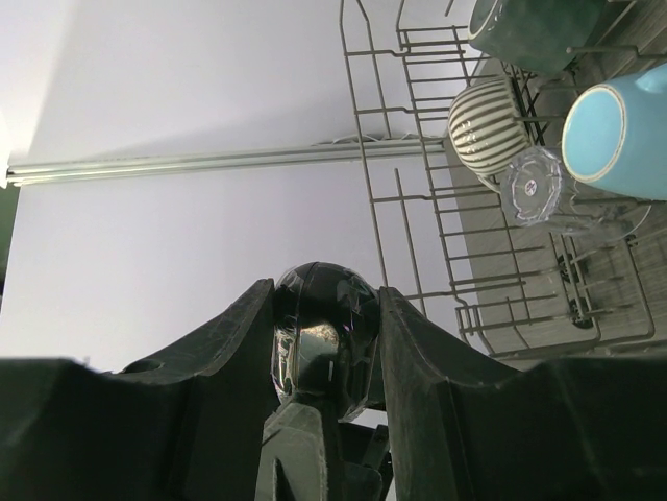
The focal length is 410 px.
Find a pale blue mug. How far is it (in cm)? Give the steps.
Location: (615, 133)
Edges: (614, 79), (614, 192)
Span in the image = 192 − 79 = 113 px
True span ≈ 6.4 cm
Depth = focal length × true span ÷ span in the image = 410 × 6.4 ÷ 113 = 23.2 cm
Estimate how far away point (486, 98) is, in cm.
41.8
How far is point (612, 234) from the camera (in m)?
0.342
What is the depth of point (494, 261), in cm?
68.4
